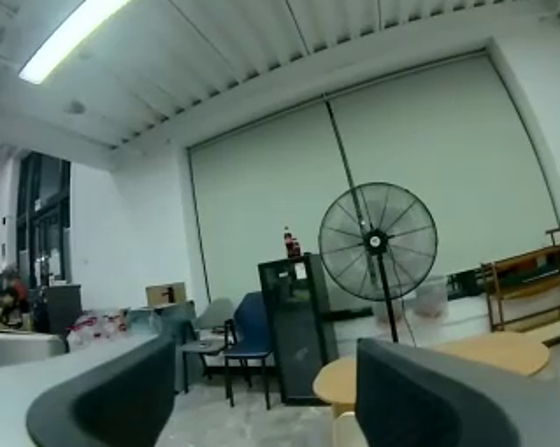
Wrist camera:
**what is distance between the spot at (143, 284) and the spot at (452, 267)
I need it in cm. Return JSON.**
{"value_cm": 324.0}

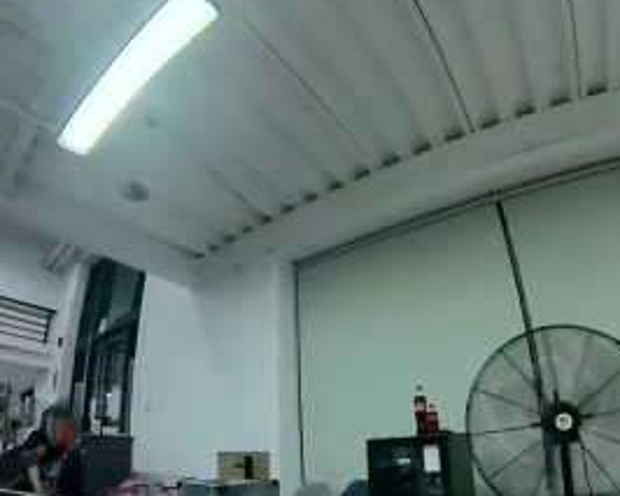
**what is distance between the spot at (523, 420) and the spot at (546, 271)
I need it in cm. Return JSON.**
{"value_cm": 108.9}

